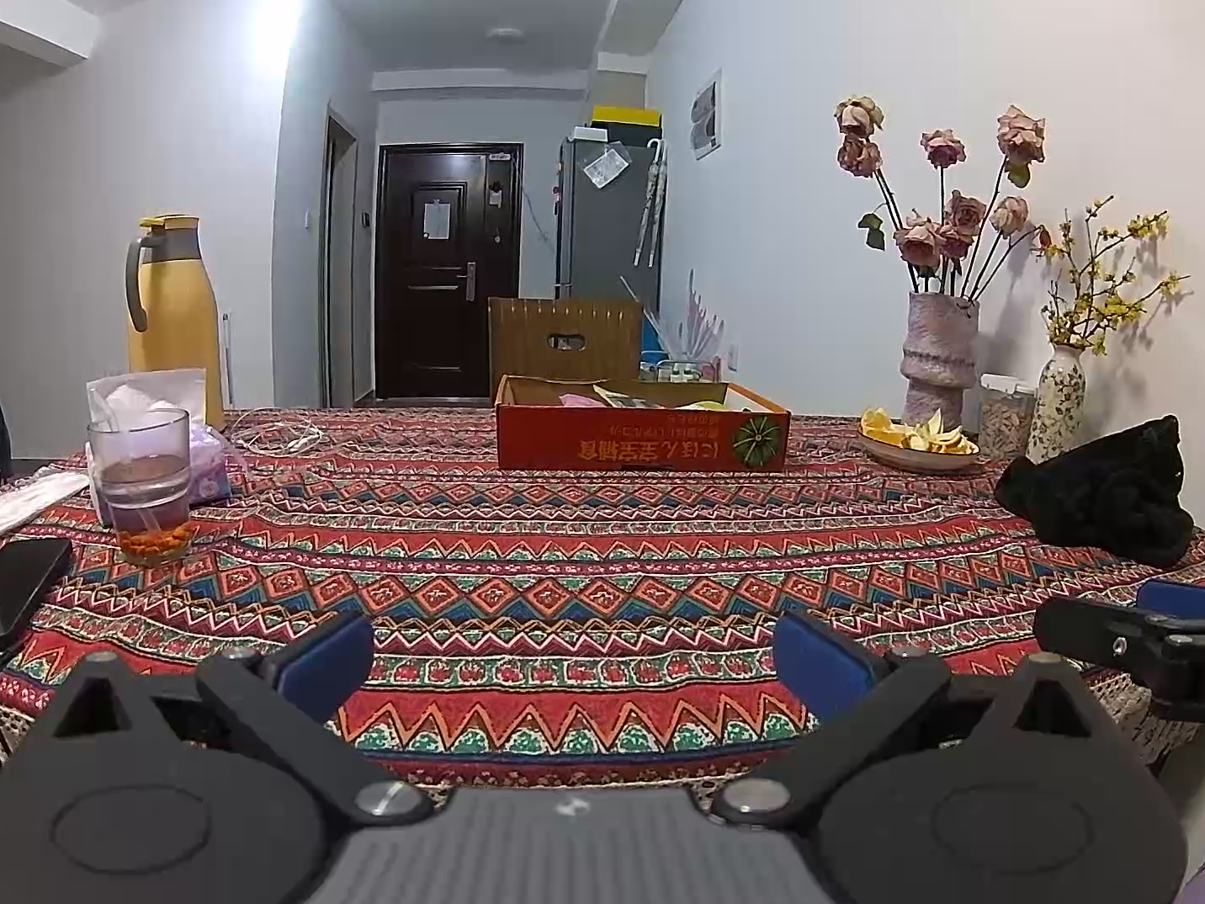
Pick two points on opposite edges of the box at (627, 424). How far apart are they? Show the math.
Actual span ≈ 32.0 cm
Opposite edges: (496, 422), (788, 427)
Span in pixels = √((788 - 496)² + (427 - 422)²) = 292 px
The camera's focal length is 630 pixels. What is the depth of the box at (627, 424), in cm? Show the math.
Distance from the camera = focal length · actual span / span in pixels = 630 · 32.0 / 292 = 69.0 cm
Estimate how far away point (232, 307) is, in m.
2.658
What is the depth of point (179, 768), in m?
0.054
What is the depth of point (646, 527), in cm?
52.3
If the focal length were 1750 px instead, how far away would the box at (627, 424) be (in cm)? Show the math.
Distance from the camera = focal length · actual span / span in pixels = 1750 · 32.0 / 292 = 191.8 cm
